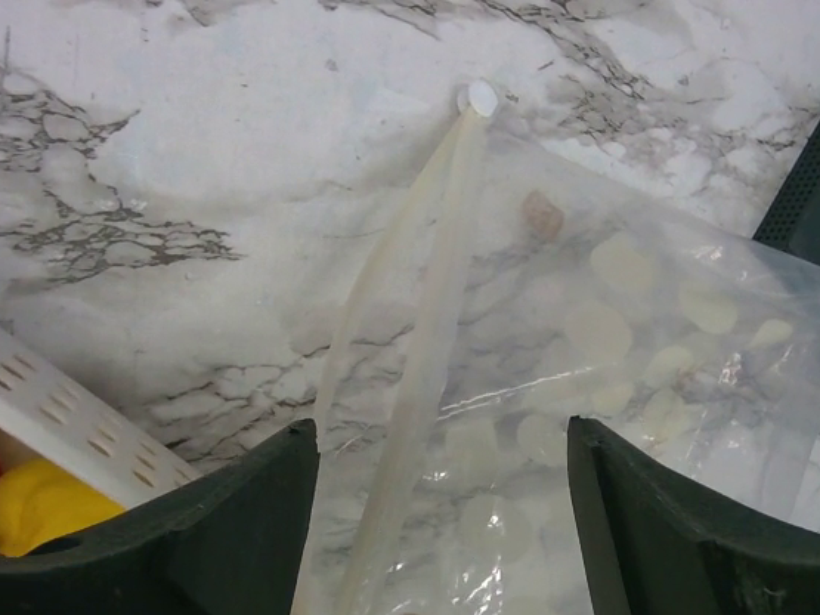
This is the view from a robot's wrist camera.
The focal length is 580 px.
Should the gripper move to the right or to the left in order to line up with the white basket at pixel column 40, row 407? Left
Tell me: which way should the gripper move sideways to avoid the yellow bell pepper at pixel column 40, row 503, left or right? Right
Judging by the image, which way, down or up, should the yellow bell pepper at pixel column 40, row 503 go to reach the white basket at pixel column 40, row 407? Up
